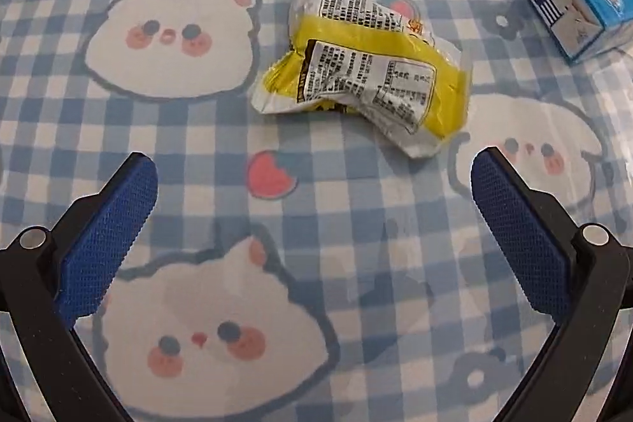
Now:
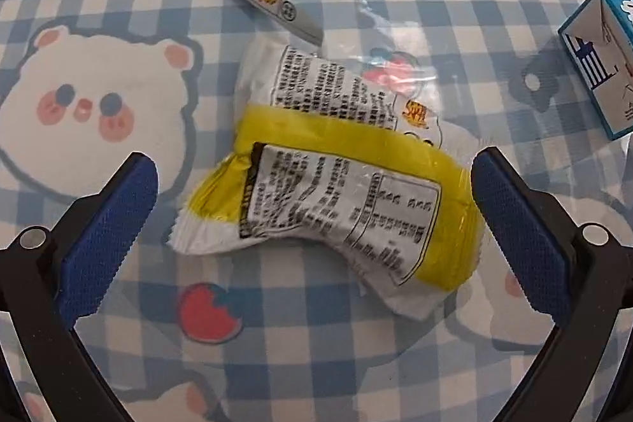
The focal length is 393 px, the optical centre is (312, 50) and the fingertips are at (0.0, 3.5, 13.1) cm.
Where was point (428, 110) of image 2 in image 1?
[424, 26]
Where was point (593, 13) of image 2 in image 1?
out of view
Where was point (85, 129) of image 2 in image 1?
[170, 49]
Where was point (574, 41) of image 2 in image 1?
out of view
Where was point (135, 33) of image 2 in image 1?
out of view
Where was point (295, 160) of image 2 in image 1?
[335, 53]
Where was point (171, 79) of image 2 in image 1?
[239, 13]
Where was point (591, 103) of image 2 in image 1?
[551, 37]
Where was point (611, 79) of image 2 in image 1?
[563, 16]
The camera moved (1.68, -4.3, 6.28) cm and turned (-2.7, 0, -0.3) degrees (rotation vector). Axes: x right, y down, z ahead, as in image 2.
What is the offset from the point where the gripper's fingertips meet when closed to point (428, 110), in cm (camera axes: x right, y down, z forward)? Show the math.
Same point in image 1: (424, 26)
Lens distortion: small
With the camera's turn undone = (424, 26) rotated by (2.7, 0, 0.3) degrees = (425, 8)
Parallax in y = 8 - 110 = -102 px
Pixels from centre = 8 - 50 = -42 px
Depth = (focal length × move down - pixels from centre × move ahead) / parallax = (393 × (-4.3) - (-42) × 6.28) / (-102) = (-1689.9 - (-263.76)) / (-102) = -1426.14 / (-102) = 14.0 cm
Right of the camera ≈ 4.3 cm
Down from the camera ≈ 2.2 cm
From the fingertips = (right, down, depth) - fingertips = (4.3, 2.2, 14.0) - (0.0, 3.5, 13.1) = (4.3, -1.3, 0.9) cm
Between the fingers? maybe
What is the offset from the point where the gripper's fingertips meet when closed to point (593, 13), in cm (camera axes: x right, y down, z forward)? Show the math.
Same point in image 1: out of view, so can't triangulate
Estimated depth ≈ 14.6 cm
Right of the camera ≈ 12.9 cm
Down from the camera ≈ -1.7 cm
From the fingertips = (right, down, depth) - fingertips = (12.9, -1.7, 14.6) - (0.0, 3.5, 13.1) = (12.9, -5.2, 1.5) cm
Between the fingers? no
